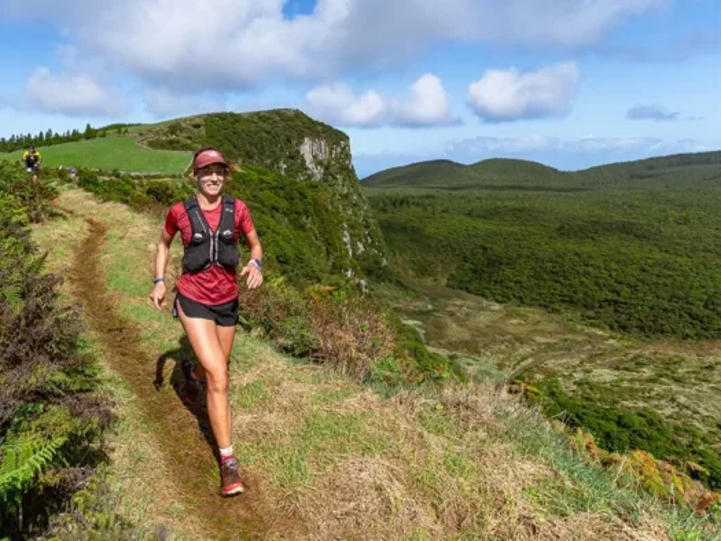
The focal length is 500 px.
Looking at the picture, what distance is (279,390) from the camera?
246 inches

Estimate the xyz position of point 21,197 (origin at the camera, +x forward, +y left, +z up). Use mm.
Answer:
(15407, 10658, 2305)

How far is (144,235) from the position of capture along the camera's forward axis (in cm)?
1413

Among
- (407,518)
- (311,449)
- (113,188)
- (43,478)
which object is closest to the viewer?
(43,478)

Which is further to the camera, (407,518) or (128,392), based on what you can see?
(128,392)

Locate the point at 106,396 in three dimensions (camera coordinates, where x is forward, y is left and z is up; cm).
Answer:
(546, 281, -139)

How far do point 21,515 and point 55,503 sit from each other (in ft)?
1.56

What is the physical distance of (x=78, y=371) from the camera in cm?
570

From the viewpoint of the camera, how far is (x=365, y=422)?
17.9 ft

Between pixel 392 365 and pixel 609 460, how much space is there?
10.6ft

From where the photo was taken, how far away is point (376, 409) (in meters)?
5.72

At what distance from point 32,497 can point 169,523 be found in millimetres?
1034

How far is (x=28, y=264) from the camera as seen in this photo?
7.46m

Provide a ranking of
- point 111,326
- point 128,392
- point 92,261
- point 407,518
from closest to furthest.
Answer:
1. point 407,518
2. point 128,392
3. point 111,326
4. point 92,261

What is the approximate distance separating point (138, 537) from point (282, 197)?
48.3 m

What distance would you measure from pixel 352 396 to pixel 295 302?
4198mm

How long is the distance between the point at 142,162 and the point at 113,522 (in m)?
36.5

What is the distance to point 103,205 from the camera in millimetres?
18004

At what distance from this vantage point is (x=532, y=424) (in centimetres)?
593

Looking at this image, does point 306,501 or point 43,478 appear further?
point 306,501

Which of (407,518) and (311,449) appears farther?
(311,449)

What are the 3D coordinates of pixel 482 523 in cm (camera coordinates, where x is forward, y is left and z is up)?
(405, -96, -201)

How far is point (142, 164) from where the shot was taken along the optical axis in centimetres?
3524
